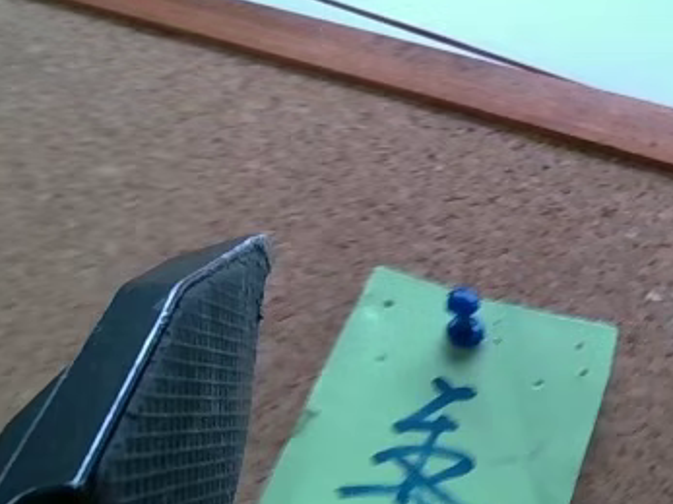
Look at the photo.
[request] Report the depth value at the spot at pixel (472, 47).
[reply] 21.3 centimeters.
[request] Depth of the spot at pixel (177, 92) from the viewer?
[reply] 20.2 centimeters.
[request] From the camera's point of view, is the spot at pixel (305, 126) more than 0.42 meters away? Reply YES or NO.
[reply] NO.
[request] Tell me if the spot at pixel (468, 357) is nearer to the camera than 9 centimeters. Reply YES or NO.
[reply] NO.
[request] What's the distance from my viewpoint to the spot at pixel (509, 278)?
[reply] 15.6 centimeters.
